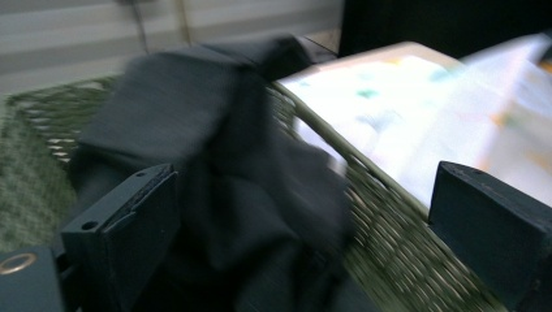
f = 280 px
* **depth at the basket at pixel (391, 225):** 23.1 centimetres
